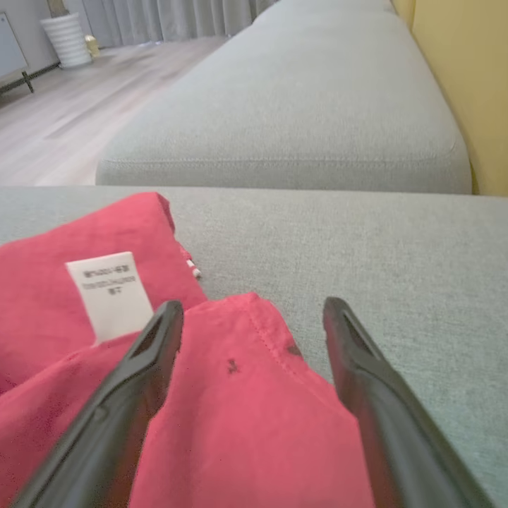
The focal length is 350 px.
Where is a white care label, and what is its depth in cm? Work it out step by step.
Pixel: (104, 276)
Endpoints: (84, 303), (141, 283)
Size in pixels = sqrt((141 - 84)^2 + (303 - 283)^2) = 60 px
True size: about 2.2 cm
Depth = focal length * true size / size in pixels = 350 * 2.2 / 60 = 12.8 cm
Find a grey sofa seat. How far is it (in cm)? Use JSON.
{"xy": [308, 110], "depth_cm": 49.8}
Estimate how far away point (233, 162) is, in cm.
47.7
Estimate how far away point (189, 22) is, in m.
3.142
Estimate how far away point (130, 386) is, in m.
0.078
